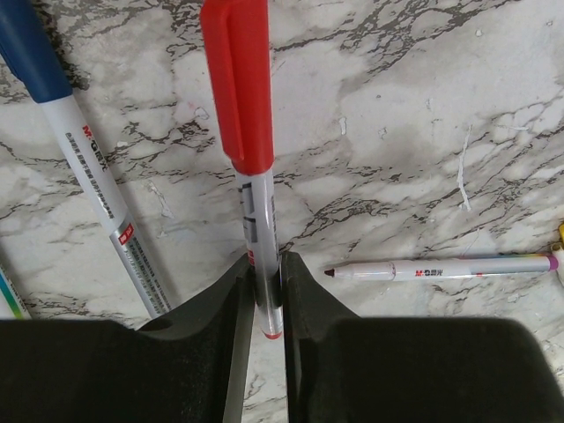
The red-capped pen near 240,97 is located 9.2cm from the end effector's fingertips.
